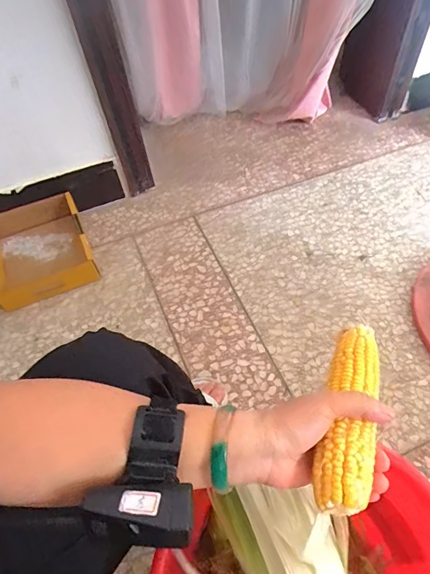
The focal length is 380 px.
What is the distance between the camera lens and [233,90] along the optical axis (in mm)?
1179

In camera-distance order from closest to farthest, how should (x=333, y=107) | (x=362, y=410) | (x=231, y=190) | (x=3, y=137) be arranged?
(x=362, y=410) → (x=3, y=137) → (x=231, y=190) → (x=333, y=107)

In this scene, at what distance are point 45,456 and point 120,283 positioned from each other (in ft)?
2.34

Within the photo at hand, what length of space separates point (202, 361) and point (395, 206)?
2.185 ft

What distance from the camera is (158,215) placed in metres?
1.04

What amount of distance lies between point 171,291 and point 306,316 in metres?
0.32

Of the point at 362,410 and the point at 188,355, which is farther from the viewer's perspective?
the point at 188,355

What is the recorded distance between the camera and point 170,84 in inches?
44.63

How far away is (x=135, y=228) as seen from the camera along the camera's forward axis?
102.7 cm

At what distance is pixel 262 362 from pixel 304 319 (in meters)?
0.14

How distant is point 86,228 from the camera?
3.397ft

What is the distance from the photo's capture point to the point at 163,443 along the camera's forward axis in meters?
0.26

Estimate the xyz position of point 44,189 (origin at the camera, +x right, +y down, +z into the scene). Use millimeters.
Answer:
(-417, -236, 972)

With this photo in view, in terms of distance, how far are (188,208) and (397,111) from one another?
2.386 ft

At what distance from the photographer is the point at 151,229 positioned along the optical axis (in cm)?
102.3

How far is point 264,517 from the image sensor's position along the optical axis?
30.2 cm

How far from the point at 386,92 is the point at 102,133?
0.82 m

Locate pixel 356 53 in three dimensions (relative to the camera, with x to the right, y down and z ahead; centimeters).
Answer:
(43.1, -70.6, 117.0)

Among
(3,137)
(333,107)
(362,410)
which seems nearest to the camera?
(362,410)

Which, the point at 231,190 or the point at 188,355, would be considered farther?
the point at 231,190

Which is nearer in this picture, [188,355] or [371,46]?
[188,355]

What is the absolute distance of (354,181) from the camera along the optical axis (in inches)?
41.78

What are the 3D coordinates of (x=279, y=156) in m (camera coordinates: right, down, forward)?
(0.192, -0.382, 1.133)
